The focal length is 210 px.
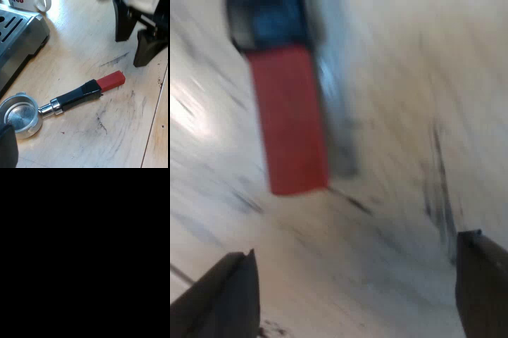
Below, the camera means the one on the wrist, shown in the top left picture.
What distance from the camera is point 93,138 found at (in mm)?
319

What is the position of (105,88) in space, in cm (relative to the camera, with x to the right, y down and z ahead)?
(3.5, 0.8, 34.7)

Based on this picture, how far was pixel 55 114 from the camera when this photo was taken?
346 millimetres

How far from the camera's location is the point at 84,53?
426 millimetres

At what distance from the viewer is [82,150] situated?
30.9 cm

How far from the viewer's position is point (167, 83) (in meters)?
0.375

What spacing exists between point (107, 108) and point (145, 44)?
0.391ft

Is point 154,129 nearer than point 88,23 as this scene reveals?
Yes

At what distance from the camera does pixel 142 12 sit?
0.833 ft

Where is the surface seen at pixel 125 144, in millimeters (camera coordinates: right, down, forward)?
(62, 89, 312)

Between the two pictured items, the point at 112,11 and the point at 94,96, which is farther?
the point at 112,11

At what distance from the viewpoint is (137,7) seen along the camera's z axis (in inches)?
9.99

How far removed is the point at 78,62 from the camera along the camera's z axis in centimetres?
41.3

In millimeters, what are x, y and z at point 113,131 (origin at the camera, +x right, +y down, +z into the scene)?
(45, 74, 324)

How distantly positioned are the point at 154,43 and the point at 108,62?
0.434 feet

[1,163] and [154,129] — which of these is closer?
[1,163]

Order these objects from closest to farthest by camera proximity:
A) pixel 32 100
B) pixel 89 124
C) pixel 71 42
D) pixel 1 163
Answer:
pixel 1 163, pixel 32 100, pixel 89 124, pixel 71 42

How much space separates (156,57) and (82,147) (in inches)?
8.96

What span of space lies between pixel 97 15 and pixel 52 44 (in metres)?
0.134

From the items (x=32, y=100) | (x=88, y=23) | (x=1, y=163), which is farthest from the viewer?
(x=88, y=23)

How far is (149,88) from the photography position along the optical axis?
0.370 m

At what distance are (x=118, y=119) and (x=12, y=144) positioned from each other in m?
0.244

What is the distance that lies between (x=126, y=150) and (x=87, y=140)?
0.192 feet
